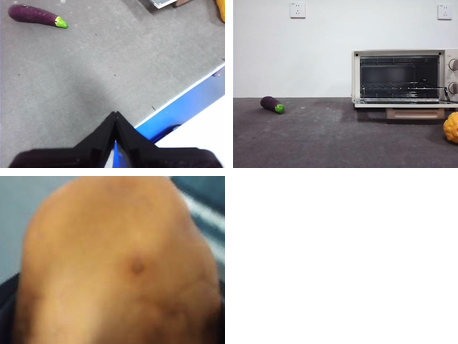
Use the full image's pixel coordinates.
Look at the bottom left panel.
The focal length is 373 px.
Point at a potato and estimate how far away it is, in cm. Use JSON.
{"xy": [117, 287], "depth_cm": 8.1}
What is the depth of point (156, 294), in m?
0.084
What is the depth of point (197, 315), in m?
0.091
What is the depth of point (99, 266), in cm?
8.3
